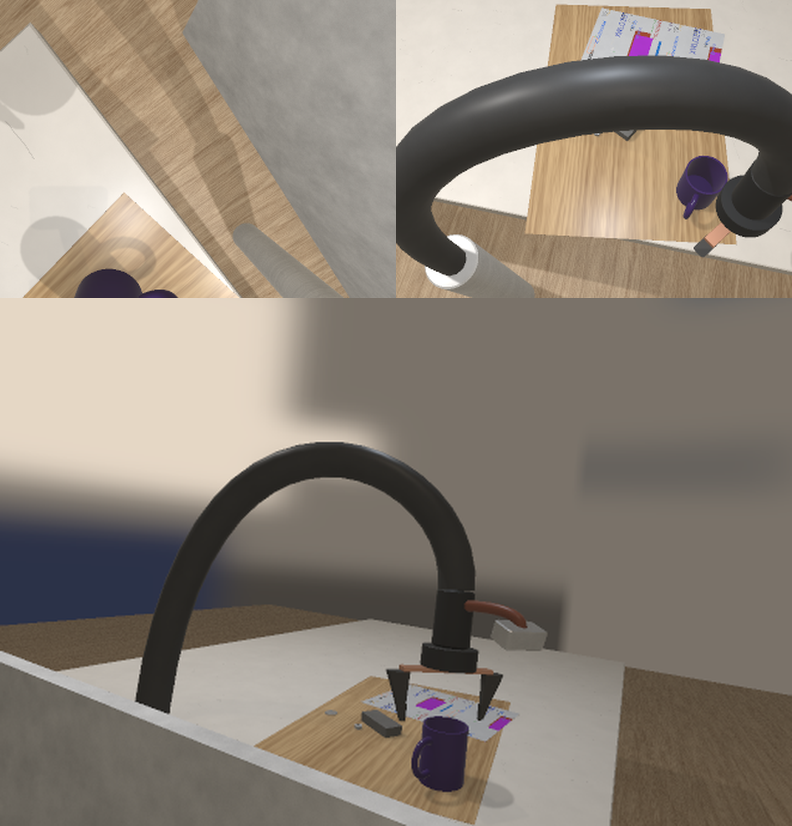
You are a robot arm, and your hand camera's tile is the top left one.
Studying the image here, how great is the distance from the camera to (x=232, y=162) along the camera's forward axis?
0.907 m

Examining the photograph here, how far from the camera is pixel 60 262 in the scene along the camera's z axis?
22.5cm

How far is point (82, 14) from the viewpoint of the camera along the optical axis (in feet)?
2.538

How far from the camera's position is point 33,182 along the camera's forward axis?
21.6cm

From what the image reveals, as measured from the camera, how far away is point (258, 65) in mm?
605

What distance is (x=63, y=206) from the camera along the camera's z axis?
0.735 ft

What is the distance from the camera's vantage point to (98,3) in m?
0.783
